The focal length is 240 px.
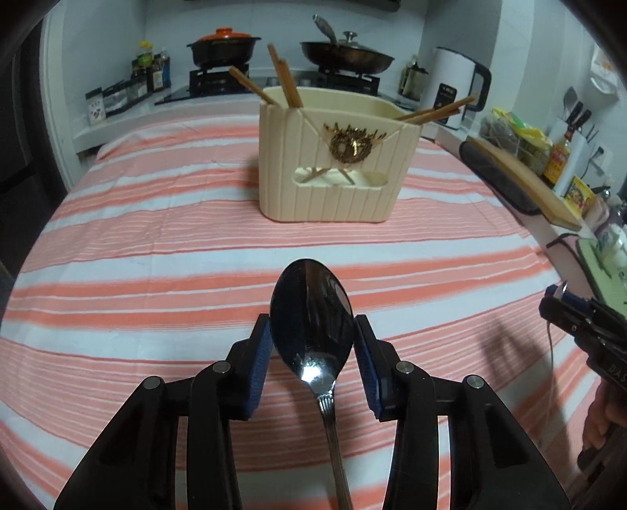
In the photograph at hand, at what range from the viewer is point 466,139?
467mm

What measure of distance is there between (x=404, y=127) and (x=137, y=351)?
302 mm

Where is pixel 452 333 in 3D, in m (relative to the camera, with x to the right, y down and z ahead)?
(0.132, 0.069, 0.191)

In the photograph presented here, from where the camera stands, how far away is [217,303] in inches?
7.38

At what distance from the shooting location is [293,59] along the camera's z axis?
80.1 centimetres

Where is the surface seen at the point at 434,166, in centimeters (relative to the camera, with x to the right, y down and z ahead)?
(25.8, -19.5, 43.5)

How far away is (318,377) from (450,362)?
14.9 centimetres

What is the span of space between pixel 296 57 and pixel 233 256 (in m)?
1.059

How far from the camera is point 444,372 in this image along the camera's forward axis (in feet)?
0.542

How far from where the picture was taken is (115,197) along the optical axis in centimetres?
26.7

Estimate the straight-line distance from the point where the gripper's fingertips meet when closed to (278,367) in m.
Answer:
0.057

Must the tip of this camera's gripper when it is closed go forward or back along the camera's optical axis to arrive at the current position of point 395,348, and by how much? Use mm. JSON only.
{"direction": "forward", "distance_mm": 49}

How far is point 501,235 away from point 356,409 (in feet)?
1.145

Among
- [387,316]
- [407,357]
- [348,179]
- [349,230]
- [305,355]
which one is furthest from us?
[349,230]

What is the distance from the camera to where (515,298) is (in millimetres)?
225

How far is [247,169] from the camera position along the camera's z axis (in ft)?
1.074

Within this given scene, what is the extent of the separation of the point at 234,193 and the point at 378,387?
0.278 metres

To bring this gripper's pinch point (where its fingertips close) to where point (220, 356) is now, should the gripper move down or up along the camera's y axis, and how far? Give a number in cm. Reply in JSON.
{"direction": "down", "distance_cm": 3.6}

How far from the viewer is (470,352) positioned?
0.586ft

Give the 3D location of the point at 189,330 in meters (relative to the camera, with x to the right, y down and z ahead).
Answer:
(-0.096, 0.055, 0.168)

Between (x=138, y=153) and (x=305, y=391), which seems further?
(x=138, y=153)

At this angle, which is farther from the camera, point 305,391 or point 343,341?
point 305,391

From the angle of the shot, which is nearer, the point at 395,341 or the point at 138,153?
the point at 395,341

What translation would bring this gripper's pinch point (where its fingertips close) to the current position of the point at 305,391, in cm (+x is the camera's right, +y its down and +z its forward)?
(-0.4, 5.7, 2.1)

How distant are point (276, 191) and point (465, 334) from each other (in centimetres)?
23.4

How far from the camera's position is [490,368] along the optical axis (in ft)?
0.547

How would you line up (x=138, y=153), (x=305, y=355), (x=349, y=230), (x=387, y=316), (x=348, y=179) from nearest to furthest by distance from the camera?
(x=305, y=355)
(x=387, y=316)
(x=348, y=179)
(x=349, y=230)
(x=138, y=153)
